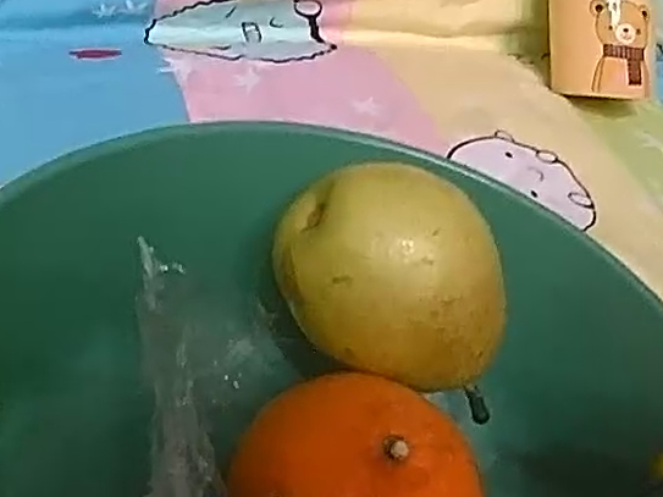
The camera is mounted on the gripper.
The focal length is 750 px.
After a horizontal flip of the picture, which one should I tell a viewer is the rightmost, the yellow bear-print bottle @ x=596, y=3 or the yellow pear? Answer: the yellow pear
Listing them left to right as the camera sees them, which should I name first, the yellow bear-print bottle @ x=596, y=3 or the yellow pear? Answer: the yellow pear
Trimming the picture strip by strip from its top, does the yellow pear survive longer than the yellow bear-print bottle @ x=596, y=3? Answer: yes
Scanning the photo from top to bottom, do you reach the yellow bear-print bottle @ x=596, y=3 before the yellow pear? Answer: yes
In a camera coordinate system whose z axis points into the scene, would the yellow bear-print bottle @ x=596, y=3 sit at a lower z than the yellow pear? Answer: no
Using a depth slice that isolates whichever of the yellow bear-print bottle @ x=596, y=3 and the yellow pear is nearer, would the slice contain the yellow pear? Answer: yes
